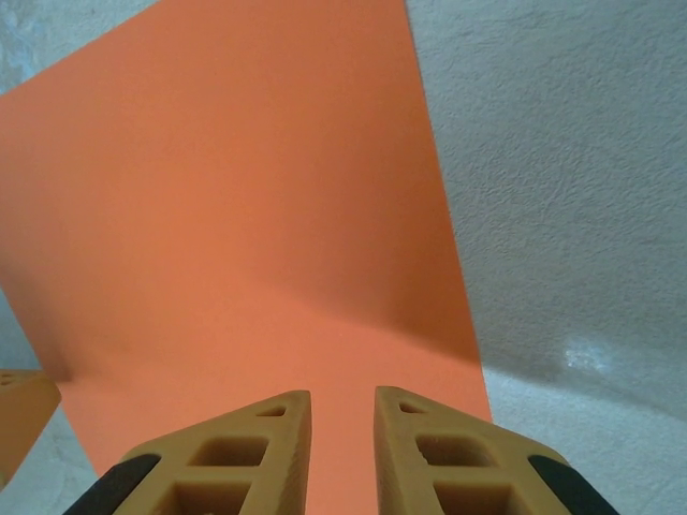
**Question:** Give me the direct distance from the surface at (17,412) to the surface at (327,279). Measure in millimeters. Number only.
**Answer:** 138

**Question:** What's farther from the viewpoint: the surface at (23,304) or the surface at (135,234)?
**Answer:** surface at (23,304)

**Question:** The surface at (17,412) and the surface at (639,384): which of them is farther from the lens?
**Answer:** surface at (17,412)

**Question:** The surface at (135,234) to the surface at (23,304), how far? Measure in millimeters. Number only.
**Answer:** 88

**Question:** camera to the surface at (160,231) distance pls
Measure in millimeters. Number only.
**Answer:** 130

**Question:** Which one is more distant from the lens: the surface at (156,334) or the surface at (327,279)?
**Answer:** surface at (156,334)

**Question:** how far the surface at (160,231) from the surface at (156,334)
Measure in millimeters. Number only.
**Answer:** 41

